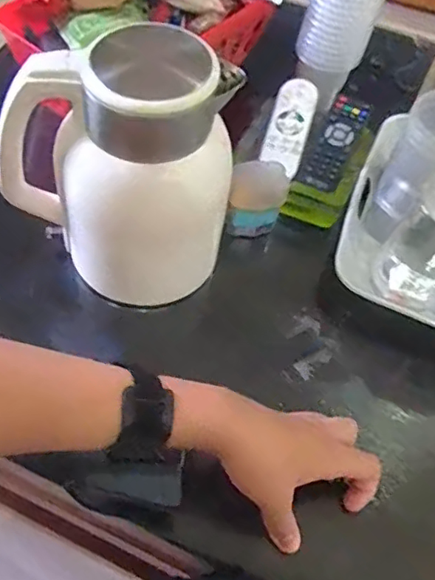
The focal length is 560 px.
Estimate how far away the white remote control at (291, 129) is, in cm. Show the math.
Edge pixels: (304, 78), (277, 163)
Physical span across the line of sight ≈ 10.2 cm
Apparent span = √((304 - 277)² + (163 - 78)²) = 89 px
Distance = focal length × physical span / apparent span = 560 × 10.2 / 89 = 64.2 cm
